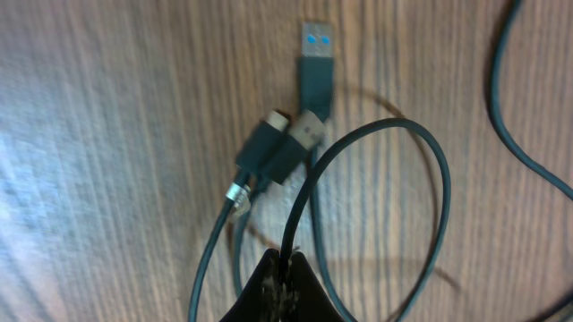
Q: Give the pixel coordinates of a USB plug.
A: (x=319, y=54)
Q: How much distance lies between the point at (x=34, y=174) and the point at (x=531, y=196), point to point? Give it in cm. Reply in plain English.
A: Close to 24.4 cm.
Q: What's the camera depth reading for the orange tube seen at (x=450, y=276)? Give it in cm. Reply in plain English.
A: I don't see any orange tube in this image.
